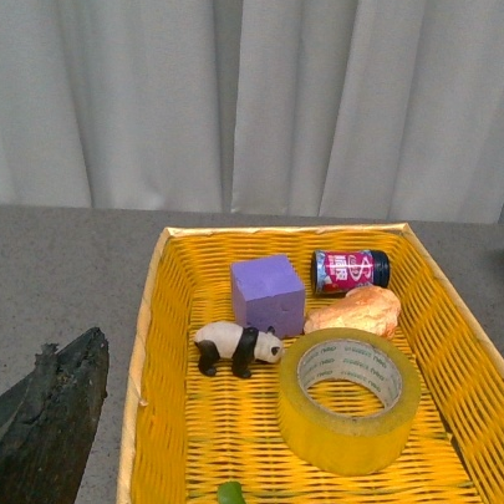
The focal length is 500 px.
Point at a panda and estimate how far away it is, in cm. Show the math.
Location: (219, 340)
Endpoints: (237, 375), (239, 326)
Size in the image = sqrt((239 - 237)**2 + (375 - 326)**2) = 49 px
True size ~ 4.3 cm
Distance from the camera = focal length * true size / size in the image = 500 * 4.3 / 49 = 43.9 cm
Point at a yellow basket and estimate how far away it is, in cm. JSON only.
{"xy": [473, 480], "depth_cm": 37.0}
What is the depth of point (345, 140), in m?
0.636
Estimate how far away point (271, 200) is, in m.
0.695
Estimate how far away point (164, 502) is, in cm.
31.7
